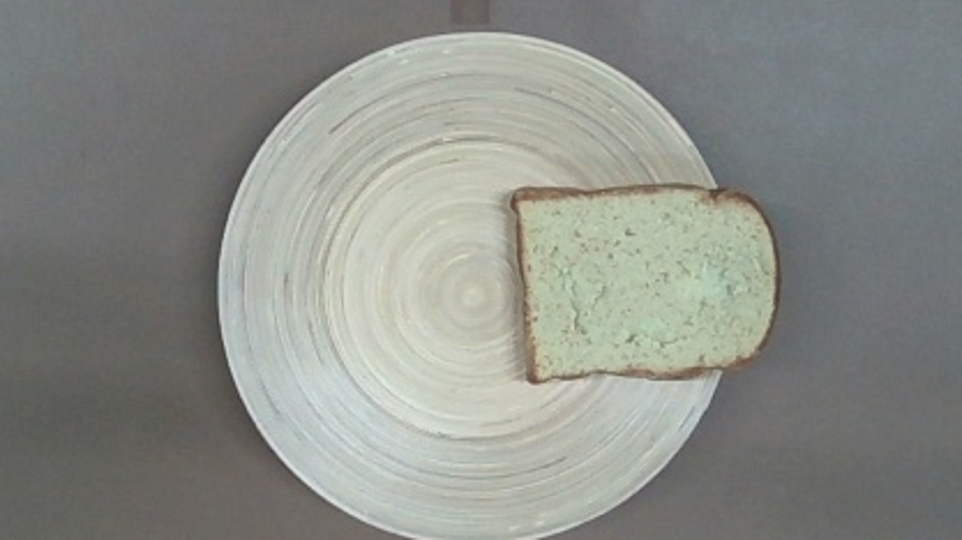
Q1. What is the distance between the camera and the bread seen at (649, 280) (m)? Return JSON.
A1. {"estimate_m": 0.504}

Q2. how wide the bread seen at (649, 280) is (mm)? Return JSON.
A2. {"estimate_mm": 140}

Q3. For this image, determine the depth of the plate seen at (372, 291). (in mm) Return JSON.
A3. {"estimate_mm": 547}

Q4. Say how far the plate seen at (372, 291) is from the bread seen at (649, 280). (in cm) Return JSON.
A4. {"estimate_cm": 16.3}

